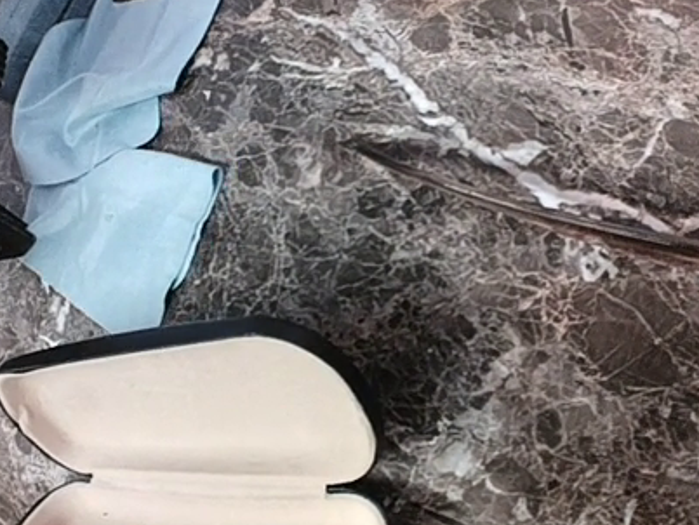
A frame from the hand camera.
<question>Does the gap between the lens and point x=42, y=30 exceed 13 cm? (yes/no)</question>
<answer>yes</answer>
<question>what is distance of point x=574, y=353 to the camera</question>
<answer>~15.9 cm</answer>
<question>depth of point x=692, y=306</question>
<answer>~14.7 cm</answer>
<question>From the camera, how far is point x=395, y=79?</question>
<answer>~20.7 cm</answer>
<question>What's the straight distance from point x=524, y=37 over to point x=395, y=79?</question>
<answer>~4.8 cm</answer>
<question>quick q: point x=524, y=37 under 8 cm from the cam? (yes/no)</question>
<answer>no</answer>
